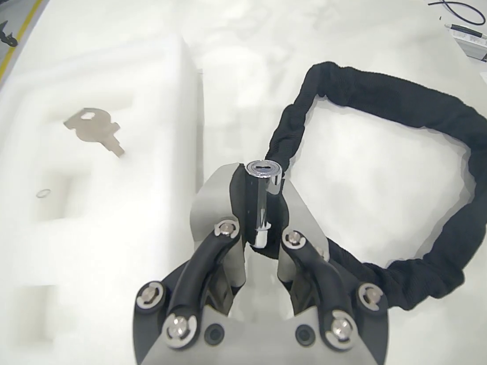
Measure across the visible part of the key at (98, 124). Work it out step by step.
True span ~ 2.3 cm
Opposite edges: (91, 142), (105, 111)
Apparent span = sqrt((105 - 91)**2 + (142 - 111)**2) = 34 px
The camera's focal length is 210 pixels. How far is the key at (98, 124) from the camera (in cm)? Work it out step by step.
Distance from the camera = focal length * true span / apparent span = 210 * 2.3 / 34 = 14.2 cm
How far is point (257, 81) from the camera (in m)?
0.224
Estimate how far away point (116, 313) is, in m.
0.122
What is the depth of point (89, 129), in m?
0.133
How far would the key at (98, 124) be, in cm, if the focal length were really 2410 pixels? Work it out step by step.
Distance from the camera = focal length * true span / apparent span = 2410 * 2.3 / 34 = 163.0 cm
